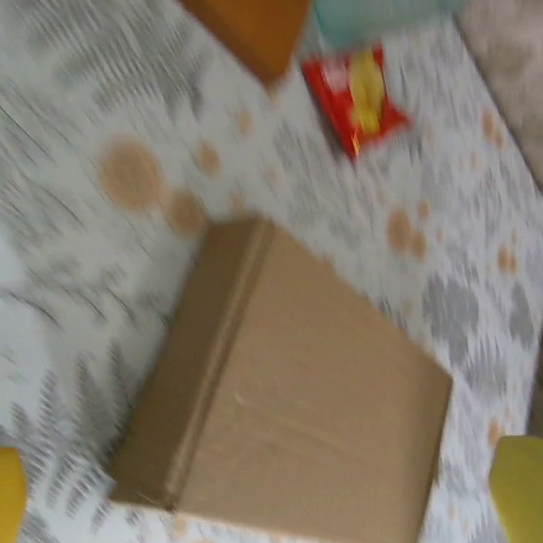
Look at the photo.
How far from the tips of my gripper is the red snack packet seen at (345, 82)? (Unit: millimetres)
346
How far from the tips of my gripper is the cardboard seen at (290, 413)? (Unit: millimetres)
196
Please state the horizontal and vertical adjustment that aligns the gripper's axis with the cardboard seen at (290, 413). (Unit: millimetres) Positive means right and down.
23, 118
